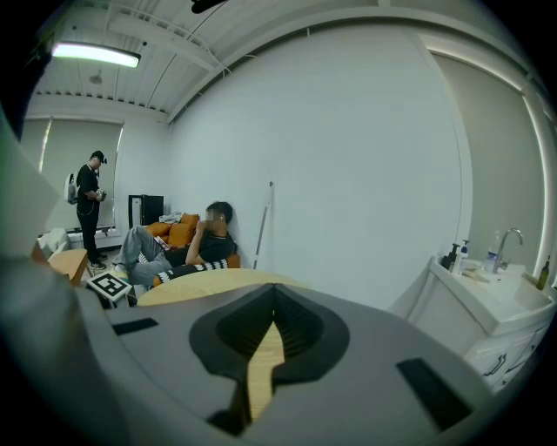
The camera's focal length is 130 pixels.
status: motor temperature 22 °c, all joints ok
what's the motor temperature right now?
the motor temperature is 22 °c.

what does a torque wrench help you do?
it lets you tighten a bolt to a set amount of torque.

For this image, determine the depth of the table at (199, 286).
Around 37.7 cm

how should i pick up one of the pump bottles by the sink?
grip it around the body and keep it upright, without pressing down on the pump.

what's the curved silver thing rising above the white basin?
it's a faucet.

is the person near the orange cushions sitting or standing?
they're sitting down, leaning back.

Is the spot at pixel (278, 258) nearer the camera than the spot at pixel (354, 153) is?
No

